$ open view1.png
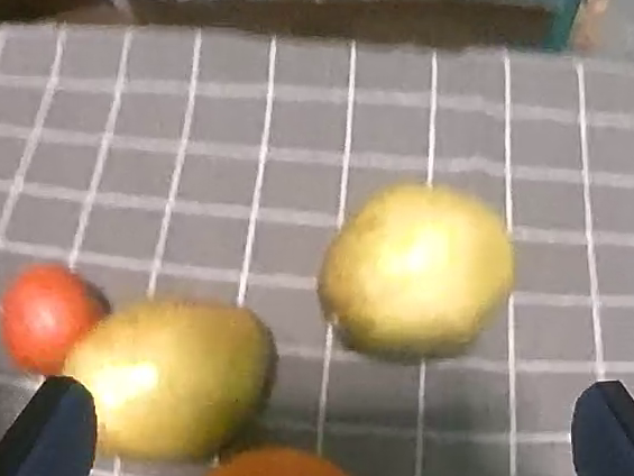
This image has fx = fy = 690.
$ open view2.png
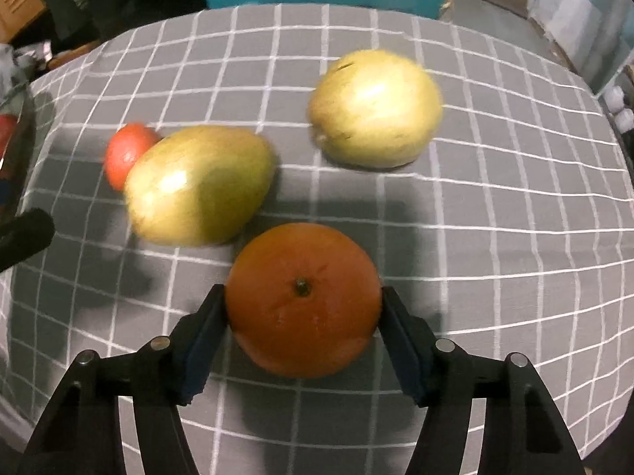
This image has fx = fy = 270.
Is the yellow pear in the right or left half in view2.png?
Left.
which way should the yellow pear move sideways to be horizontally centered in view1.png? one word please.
Left.
